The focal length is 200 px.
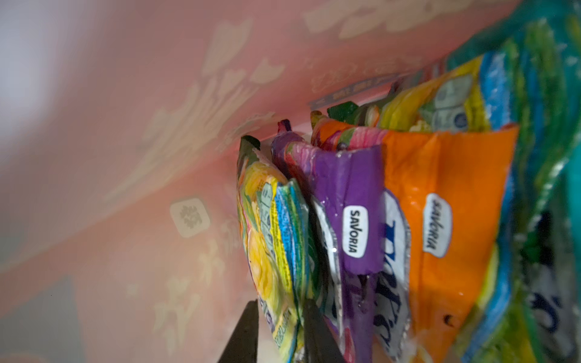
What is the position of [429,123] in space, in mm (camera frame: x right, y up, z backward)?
(49, 21, -68)

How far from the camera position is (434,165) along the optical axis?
2.42 inches

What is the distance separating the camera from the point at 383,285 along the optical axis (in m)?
0.098

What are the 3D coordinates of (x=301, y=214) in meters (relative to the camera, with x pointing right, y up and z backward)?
(0.008, -0.009, -0.084)

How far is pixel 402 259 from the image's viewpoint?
0.264 feet

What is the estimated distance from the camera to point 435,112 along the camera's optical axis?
0.218 feet

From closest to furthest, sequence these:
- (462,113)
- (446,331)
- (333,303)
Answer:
1. (462,113)
2. (446,331)
3. (333,303)

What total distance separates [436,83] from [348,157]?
0.036 meters

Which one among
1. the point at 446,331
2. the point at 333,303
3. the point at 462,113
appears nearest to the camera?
the point at 462,113

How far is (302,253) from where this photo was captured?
0.289 ft

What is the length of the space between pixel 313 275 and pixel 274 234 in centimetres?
3.0

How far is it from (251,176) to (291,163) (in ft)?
0.075

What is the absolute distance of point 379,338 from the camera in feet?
0.376

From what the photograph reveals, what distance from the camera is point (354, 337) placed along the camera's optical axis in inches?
4.00

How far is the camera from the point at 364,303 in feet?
0.312

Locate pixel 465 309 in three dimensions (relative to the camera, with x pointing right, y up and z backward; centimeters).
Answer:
(6.7, -4.0, -7.4)

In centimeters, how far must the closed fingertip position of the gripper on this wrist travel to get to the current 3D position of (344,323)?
3.3

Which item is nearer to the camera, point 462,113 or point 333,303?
point 462,113

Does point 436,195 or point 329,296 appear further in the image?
point 329,296

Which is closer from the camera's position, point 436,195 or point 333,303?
point 436,195

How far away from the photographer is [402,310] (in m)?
0.092

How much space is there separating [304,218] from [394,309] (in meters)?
0.062

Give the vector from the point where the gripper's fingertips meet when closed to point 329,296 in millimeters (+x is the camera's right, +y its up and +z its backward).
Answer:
(24, 1, -8)

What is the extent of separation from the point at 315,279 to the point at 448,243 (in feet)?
0.189

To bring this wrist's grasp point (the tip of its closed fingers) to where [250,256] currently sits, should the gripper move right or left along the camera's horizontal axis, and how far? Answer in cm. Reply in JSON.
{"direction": "left", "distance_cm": 2.4}

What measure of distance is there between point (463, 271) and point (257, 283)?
12.1 centimetres
